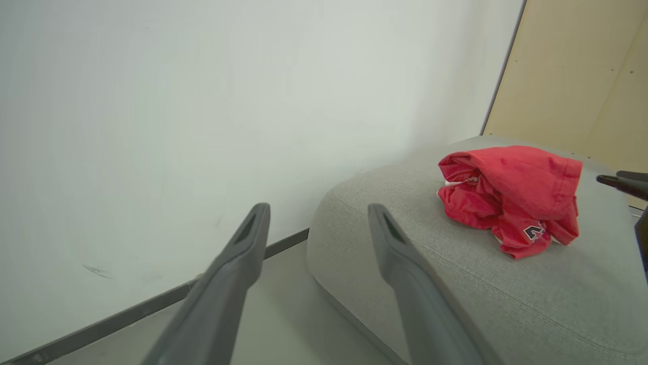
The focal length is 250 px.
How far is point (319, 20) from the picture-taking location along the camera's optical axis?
63.1cm

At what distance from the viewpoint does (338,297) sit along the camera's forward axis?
0.565 m

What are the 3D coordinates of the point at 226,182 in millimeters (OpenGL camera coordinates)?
(-257, 29, -642)

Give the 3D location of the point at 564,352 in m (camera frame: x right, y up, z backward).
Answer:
(0.291, -0.192, -0.278)

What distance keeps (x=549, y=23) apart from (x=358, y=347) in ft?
6.646

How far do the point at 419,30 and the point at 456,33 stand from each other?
1.026 feet

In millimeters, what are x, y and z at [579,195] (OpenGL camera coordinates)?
(601, -4, -551)

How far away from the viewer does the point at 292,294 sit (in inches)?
28.54

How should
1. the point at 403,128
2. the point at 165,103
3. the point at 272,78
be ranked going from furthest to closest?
the point at 403,128 > the point at 272,78 > the point at 165,103

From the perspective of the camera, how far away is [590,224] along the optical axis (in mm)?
443

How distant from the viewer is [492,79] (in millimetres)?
1559

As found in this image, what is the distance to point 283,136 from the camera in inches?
27.71

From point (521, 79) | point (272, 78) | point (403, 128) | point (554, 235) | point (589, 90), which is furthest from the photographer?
point (521, 79)

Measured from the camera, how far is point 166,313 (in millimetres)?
632

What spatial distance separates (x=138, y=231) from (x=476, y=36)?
1625 mm

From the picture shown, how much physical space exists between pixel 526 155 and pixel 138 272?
2.692ft

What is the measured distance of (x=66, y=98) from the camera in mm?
392

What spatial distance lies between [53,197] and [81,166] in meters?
0.074

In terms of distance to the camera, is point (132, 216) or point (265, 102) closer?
point (132, 216)

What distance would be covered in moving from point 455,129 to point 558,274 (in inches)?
52.77

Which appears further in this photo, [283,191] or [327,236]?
[283,191]

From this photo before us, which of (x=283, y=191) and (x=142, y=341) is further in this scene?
(x=283, y=191)

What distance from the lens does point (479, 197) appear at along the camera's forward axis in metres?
0.390
